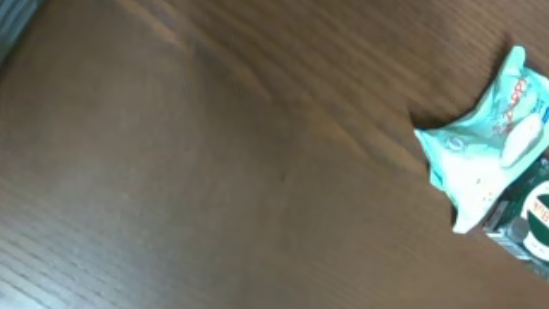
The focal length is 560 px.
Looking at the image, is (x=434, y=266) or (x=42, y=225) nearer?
(x=42, y=225)

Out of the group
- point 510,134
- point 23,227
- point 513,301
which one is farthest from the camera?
point 513,301

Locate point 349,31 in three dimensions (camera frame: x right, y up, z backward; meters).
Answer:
(0.050, 0.082, -0.380)

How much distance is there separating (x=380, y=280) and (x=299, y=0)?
19.5cm

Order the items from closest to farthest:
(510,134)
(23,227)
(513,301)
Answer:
(23,227) → (510,134) → (513,301)

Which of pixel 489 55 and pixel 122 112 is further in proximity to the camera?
pixel 489 55

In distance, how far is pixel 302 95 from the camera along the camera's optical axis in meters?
0.37

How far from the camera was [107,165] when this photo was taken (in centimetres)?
34.2

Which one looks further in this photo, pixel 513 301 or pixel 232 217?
pixel 513 301

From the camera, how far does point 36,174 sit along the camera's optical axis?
0.33 m

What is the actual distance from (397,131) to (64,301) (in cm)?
24.0

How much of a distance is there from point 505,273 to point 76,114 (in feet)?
1.02

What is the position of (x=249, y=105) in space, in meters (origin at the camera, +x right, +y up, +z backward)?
(-0.016, 0.031, -0.362)

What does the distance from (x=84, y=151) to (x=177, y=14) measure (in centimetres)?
10.3

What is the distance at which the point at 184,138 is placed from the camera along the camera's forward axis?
0.35 meters

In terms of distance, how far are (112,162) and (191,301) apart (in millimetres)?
99

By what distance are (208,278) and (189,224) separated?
37 millimetres

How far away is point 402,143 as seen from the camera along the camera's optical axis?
38.3 centimetres

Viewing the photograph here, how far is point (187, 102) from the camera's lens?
0.35 metres

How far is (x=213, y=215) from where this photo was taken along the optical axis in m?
0.35

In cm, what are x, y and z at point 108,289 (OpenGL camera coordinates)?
(-10.1, -8.2, -33.7)

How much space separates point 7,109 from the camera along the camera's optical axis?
33.1 cm

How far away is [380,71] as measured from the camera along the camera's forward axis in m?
0.38
